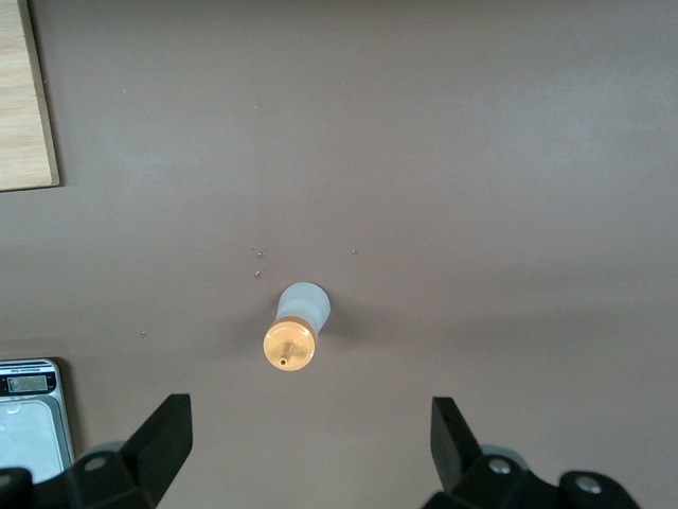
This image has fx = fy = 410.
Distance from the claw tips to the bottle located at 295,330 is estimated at 250 mm.
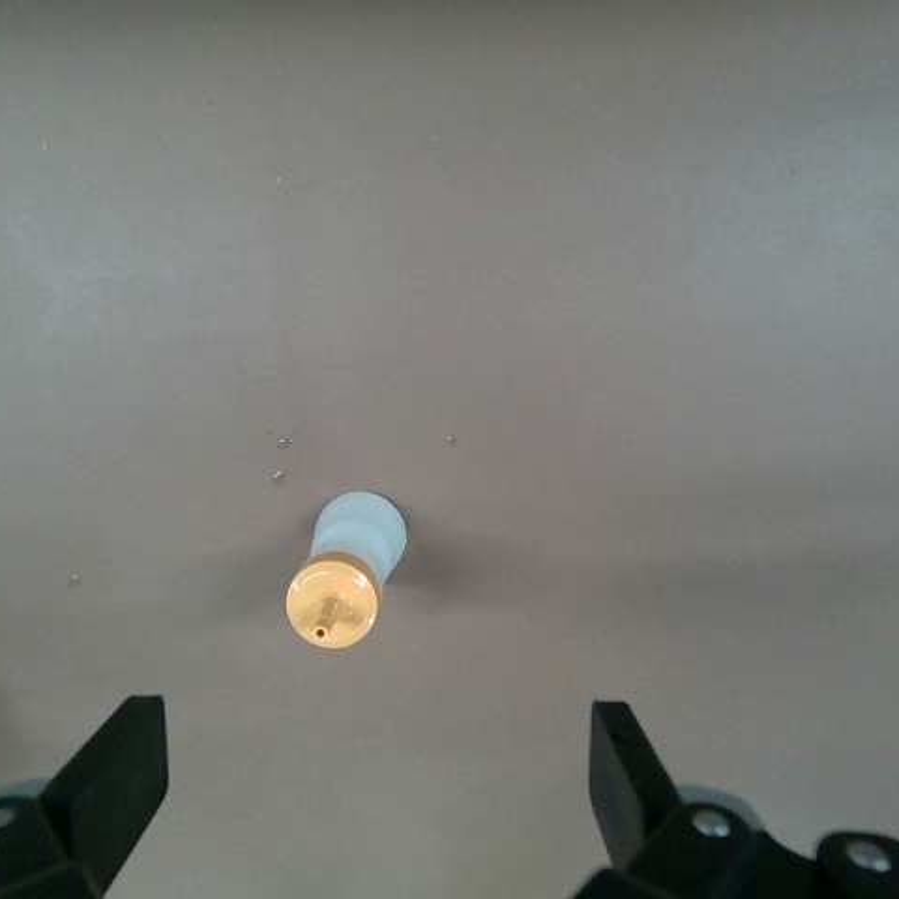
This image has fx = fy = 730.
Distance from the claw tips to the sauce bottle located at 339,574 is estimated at 251 mm.
